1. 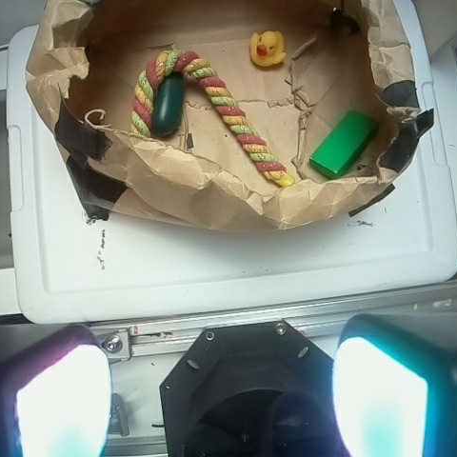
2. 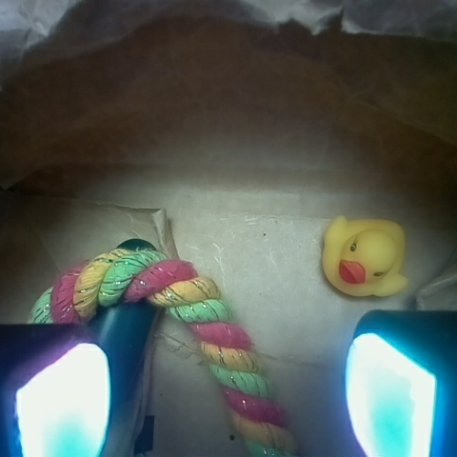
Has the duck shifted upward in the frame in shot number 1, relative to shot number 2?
yes

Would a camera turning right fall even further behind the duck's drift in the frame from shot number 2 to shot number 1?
yes

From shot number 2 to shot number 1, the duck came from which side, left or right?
right

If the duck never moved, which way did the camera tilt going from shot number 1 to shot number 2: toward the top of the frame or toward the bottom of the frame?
toward the top of the frame

